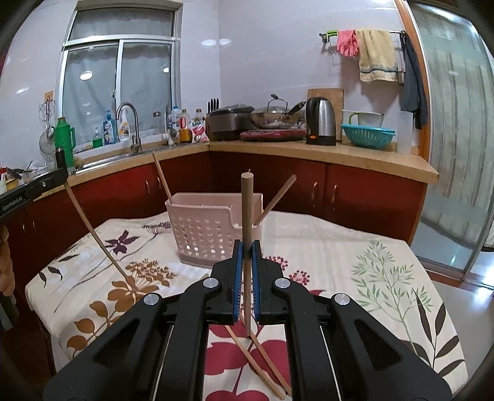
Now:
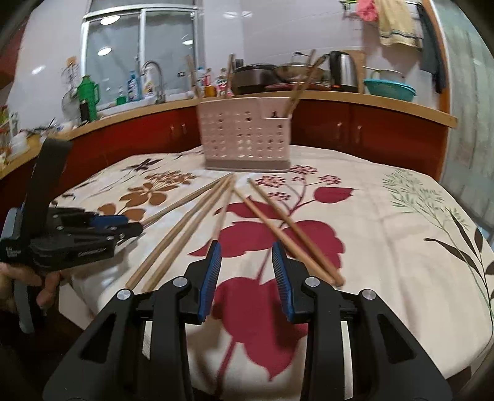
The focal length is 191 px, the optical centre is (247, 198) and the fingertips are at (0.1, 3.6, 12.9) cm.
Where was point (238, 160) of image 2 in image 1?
[211, 260]
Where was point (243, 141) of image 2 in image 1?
[215, 245]
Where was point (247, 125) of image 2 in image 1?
[218, 232]
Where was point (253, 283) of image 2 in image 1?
[231, 394]
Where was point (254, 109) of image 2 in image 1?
[225, 218]
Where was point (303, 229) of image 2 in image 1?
[266, 352]
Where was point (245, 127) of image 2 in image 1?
[216, 234]
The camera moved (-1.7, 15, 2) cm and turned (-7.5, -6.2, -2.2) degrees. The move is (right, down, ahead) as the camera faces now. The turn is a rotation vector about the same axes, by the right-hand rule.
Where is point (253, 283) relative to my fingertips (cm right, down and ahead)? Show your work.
Same point in image 1: (231, 394)
Lens distortion: too large to triangulate
Estimated depth ≈ 15.1 cm
Right of the camera ≈ 0.5 cm
Down from the camera ≈ 7.2 cm
Offset = (right, down, depth) - fingertips = (0.5, 7.2, 15.1) - (0.1, 3.6, 12.9) = (0.4, 3.6, 2.2) cm
Would the fingertips close on that exact spot? no
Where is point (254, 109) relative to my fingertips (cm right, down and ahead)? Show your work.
Same point in image 1: (225, 218)
Lens distortion: too large to triangulate
Estimated depth ≈ 31.4 cm
Right of the camera ≈ 1.2 cm
Down from the camera ≈ -16.0 cm
Offset = (right, down, depth) - fingertips = (1.2, -16.0, 31.4) - (0.1, 3.6, 12.9) = (1.1, -19.6, 18.5) cm
Would the fingertips close on that exact spot? no
